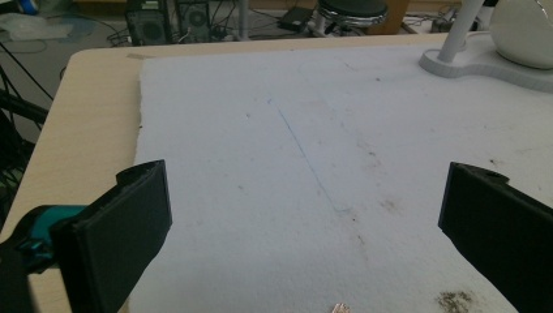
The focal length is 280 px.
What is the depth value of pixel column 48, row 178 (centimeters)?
22.3
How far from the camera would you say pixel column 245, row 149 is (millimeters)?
241
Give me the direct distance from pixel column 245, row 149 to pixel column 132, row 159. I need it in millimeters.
98
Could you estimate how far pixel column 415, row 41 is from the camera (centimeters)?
49.3
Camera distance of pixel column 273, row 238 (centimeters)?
18.4
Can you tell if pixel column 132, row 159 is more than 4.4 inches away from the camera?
yes
